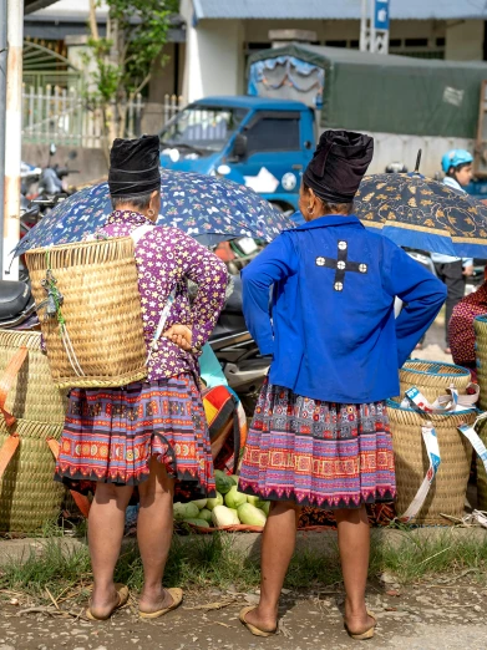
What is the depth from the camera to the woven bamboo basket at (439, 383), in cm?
509.8
